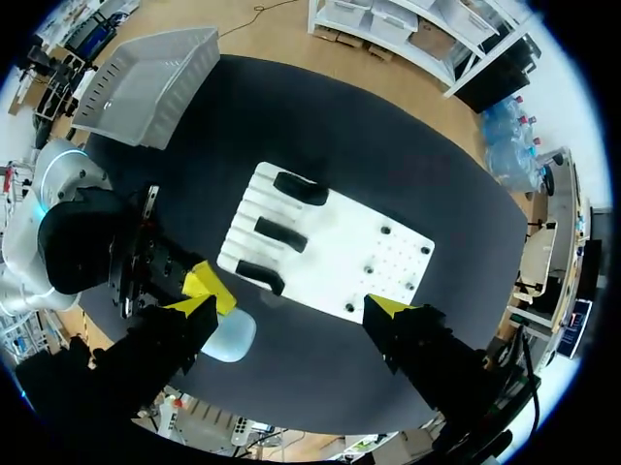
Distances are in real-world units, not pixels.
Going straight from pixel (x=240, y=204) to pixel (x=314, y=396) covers 360 mm.
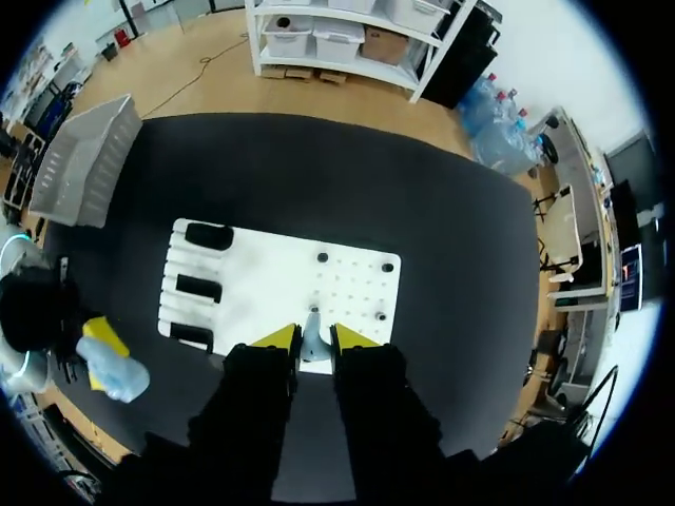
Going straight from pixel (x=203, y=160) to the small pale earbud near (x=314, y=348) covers 298 mm.
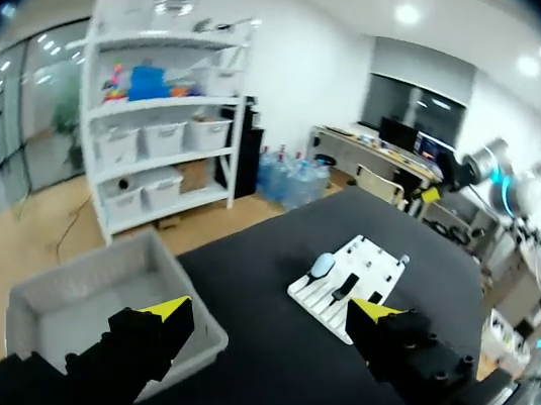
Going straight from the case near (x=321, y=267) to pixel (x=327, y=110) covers 2885 mm.
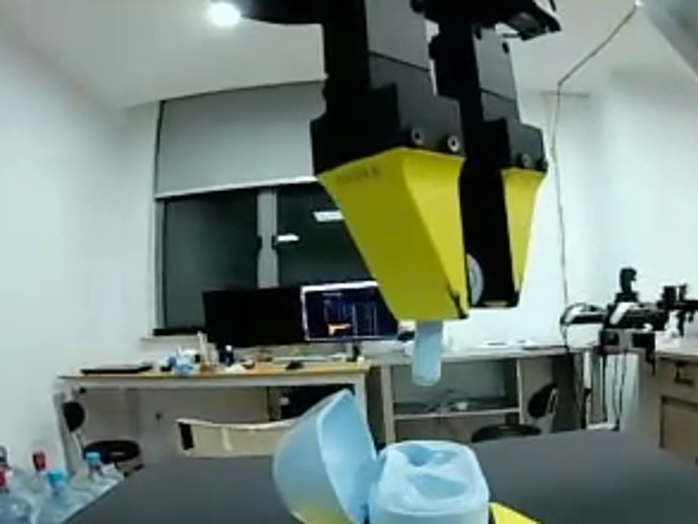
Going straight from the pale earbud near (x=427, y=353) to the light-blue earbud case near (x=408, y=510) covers 44 mm.
